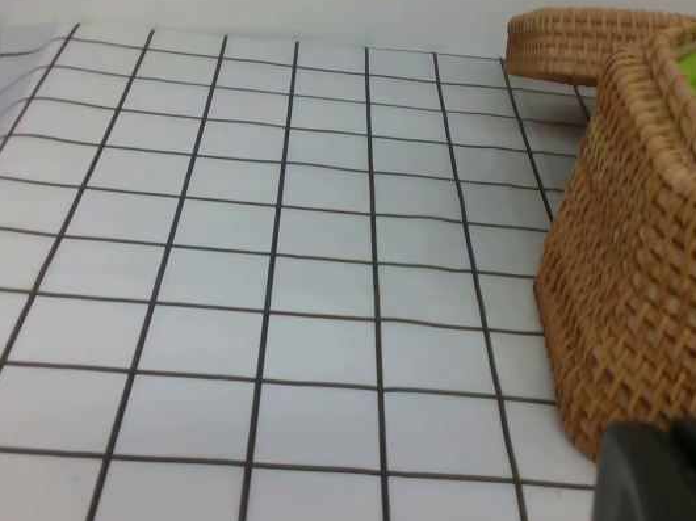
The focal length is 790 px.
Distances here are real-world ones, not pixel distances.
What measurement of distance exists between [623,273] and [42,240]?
29.6cm

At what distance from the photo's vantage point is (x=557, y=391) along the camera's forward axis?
0.38 metres

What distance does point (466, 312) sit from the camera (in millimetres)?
423

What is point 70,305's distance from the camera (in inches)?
15.48

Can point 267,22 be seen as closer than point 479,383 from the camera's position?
No

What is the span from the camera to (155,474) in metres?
0.32

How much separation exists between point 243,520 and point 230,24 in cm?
44.5

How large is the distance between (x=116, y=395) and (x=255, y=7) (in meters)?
0.39

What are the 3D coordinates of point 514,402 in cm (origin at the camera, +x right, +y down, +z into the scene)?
(7.9, 6.8, 37.8)

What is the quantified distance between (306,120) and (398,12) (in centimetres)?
13.9

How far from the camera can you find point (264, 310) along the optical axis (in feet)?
1.33

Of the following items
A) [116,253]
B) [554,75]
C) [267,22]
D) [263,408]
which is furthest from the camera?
[267,22]

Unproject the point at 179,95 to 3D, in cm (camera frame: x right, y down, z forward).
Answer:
(-12.1, -11.9, 57.5)

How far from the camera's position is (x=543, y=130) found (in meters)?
0.59

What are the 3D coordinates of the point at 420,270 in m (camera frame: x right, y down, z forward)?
(0.041, 0.006, 0.445)

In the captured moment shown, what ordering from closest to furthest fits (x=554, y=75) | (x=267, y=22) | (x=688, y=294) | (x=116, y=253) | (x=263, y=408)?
(x=688, y=294) < (x=263, y=408) < (x=116, y=253) < (x=554, y=75) < (x=267, y=22)

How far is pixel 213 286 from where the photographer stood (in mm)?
415

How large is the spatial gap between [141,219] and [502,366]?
21.7 cm

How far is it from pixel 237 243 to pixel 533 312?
168mm

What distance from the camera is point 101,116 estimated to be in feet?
1.77

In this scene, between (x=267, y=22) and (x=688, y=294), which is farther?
(x=267, y=22)

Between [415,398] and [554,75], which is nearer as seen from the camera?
[415,398]

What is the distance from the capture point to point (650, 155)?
29.6 cm
